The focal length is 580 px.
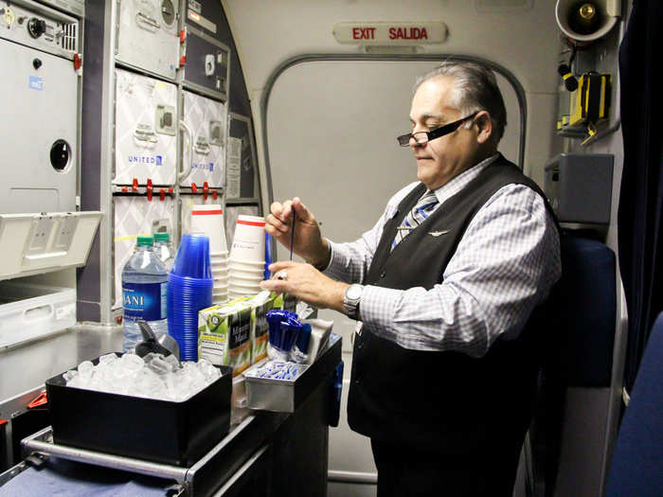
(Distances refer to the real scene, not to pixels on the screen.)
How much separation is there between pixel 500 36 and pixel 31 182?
8.36 feet

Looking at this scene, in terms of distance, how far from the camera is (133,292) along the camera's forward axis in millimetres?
1457

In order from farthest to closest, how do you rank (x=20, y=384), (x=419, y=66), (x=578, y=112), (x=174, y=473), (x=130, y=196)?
(x=419, y=66) → (x=130, y=196) → (x=578, y=112) → (x=20, y=384) → (x=174, y=473)

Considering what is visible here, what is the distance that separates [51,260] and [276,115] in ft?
6.21

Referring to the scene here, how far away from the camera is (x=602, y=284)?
1753mm

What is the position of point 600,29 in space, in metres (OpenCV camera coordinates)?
(0.95, -0.77, 2.03)

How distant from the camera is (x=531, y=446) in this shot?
7.33 ft

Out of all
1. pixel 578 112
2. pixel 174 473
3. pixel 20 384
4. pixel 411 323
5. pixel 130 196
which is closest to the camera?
pixel 174 473

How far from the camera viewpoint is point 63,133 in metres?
2.24

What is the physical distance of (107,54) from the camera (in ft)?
7.61

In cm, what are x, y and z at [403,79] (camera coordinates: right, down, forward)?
(43, -100, 343)

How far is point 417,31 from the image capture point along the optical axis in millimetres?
3311

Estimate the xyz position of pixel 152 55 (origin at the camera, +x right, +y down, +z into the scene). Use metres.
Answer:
(-0.81, -0.87, 2.60)

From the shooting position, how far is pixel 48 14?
2.10 m

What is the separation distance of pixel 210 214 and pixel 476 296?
766 millimetres

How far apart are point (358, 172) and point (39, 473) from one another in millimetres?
2797

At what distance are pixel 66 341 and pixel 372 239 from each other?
1.22 m

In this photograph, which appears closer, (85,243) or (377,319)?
(377,319)

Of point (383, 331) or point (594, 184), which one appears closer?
point (383, 331)

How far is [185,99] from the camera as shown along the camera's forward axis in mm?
2975

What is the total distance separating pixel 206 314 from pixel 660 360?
35.9 inches

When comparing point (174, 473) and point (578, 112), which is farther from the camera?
point (578, 112)

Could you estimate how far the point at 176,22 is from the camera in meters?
2.83
